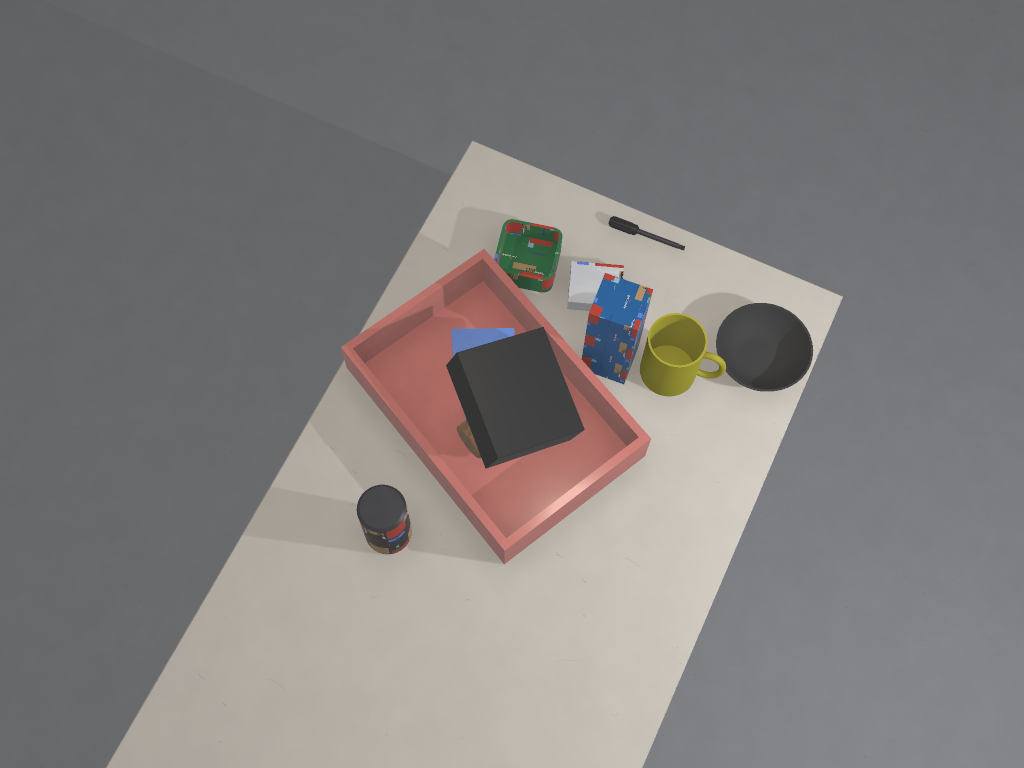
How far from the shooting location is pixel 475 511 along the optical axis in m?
1.706

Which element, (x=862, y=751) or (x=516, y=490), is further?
(x=862, y=751)

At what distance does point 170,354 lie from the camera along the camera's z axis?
261.9cm

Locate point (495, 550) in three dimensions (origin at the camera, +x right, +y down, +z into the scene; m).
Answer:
(-0.023, 0.232, 1.746)

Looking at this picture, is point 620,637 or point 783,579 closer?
point 620,637

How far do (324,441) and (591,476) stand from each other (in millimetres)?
396

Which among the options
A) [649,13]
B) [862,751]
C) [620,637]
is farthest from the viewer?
[649,13]

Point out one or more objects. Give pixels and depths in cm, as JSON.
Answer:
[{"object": "mug", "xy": [676, 348], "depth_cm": 187.9}, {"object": "box", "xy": [615, 327], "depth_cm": 169.9}]

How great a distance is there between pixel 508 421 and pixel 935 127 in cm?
163.6

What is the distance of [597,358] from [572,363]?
0.131 feet

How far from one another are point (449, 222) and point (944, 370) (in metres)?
1.225

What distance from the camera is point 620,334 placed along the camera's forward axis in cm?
171.3

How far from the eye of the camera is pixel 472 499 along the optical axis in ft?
5.618

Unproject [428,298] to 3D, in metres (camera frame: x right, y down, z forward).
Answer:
(-0.122, -0.125, 1.835)

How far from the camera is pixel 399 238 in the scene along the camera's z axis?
2729 mm

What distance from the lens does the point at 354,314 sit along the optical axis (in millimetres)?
2659

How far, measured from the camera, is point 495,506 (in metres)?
1.784

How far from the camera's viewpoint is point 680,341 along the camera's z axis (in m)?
1.858
